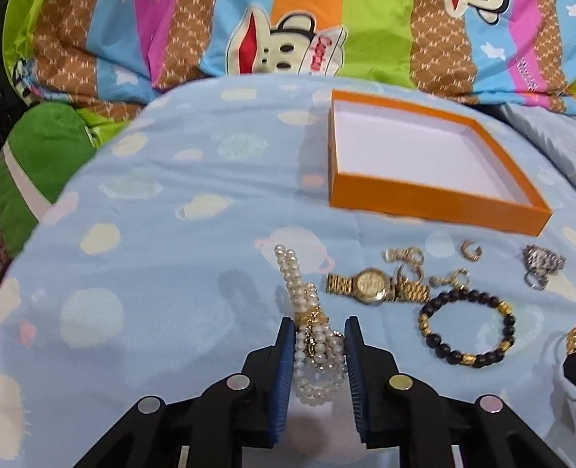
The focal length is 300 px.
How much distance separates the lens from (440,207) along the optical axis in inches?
8.06

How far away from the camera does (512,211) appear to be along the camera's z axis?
0.196m

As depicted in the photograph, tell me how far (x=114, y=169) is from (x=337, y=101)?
27.0 cm

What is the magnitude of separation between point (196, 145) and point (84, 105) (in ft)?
1.173

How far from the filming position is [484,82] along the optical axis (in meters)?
0.454

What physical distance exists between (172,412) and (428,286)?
0.158m

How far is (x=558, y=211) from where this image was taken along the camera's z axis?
0.242 metres

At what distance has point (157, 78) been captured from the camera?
494 mm

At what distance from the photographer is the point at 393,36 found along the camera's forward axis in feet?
1.483

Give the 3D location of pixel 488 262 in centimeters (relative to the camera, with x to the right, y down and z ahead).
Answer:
(14.8, 2.0, 18.4)

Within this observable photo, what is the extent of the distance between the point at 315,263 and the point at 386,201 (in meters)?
0.073

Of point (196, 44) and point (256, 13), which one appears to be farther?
point (196, 44)

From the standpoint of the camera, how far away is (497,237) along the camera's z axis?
0.662 ft

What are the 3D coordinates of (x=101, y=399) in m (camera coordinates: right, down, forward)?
(-0.100, 0.083, 0.115)

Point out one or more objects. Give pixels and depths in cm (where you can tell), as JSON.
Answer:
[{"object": "striped monkey-print quilt", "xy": [319, 6], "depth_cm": 43.2}, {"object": "green cushion", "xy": [42, 161]}, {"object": "gold watch", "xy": [370, 285], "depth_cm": 16.5}, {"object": "black bead bracelet", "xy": [474, 293]}, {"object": "white pearl strand", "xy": [290, 268]}, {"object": "empty orange box", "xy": [435, 200], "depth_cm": 20.0}]

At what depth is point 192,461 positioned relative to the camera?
1.72 inches

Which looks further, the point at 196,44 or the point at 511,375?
the point at 196,44

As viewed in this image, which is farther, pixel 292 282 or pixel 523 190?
pixel 523 190
